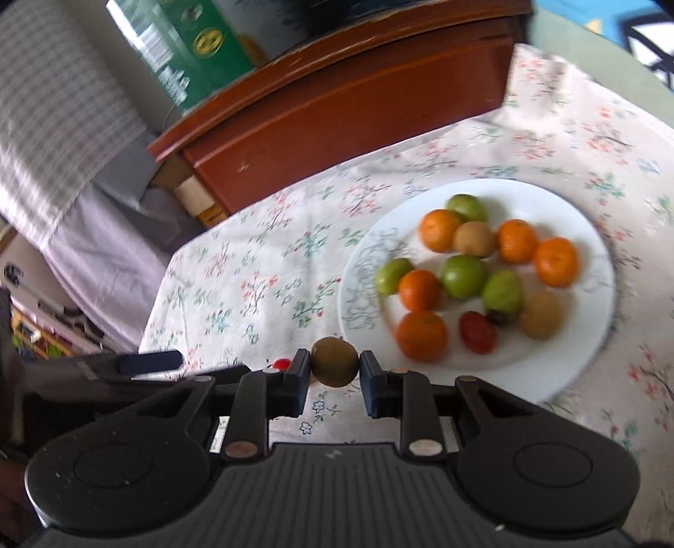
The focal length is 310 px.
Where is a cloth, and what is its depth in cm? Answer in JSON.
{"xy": [249, 294], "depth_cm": 32.6}
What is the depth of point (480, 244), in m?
0.195
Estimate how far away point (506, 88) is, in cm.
27.8
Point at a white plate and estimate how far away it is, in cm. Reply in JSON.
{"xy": [527, 368], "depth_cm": 15.2}
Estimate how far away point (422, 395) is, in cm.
8.1
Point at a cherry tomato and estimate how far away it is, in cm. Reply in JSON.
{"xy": [478, 334], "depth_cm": 16.9}
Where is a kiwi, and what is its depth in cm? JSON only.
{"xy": [333, 356], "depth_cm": 13.6}
